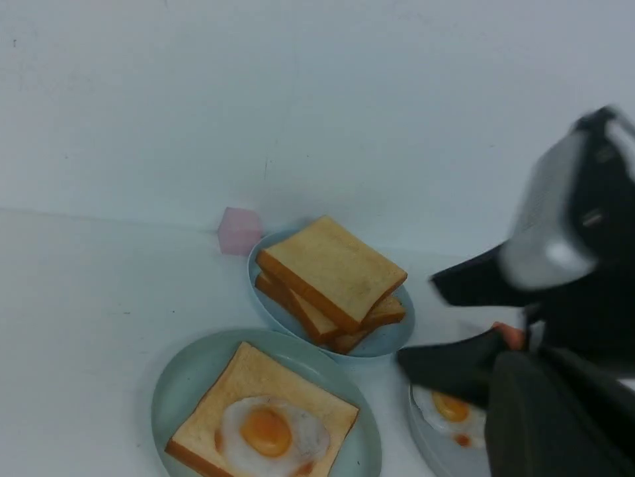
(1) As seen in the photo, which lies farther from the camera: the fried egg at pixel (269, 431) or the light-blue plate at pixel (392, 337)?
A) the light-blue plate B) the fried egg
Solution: A)
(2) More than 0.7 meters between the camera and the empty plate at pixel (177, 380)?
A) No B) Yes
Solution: A)
